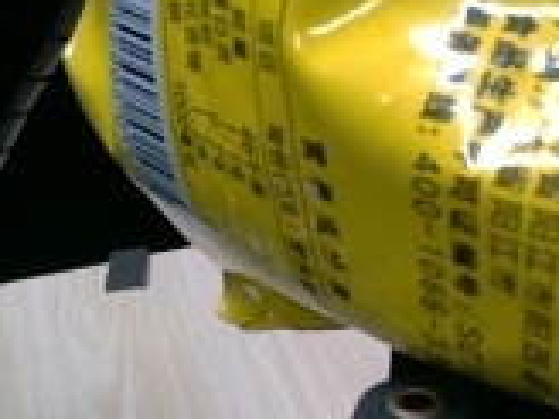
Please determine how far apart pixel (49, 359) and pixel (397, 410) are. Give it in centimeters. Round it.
My estimate is 33 centimeters.
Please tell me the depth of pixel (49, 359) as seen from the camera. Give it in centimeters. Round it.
It's about 37 centimeters away.
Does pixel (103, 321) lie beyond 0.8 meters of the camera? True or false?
False
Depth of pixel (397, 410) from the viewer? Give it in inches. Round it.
Close to 3 inches.
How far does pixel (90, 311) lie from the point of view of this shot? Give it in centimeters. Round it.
Estimated at 41 centimeters.
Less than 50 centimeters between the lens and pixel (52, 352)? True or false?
True
